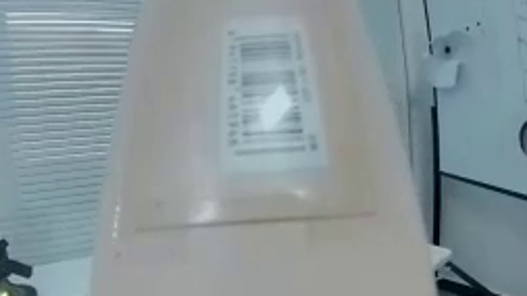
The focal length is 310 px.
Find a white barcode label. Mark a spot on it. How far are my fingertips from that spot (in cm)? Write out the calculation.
Where the fingertips would meet: pixel (281, 280), depth ≈ 11.0 cm
White barcode label: pixel (271, 105), depth ≈ 9.3 cm
Ahead = object depth − fingertip depth = 9.3 − 11.0 = -1.7 cm
Right of the fingertips ≈ -0.5 cm
Down from the fingertips ≈ -6.3 cm
Total distance = √(ahead² + right² + down²) = √((-1.7)² + (-0.5)² + (-6.3)²) = 6.5 cm
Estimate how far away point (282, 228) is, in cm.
7.7
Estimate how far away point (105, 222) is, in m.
0.082
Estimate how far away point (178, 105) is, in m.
0.095
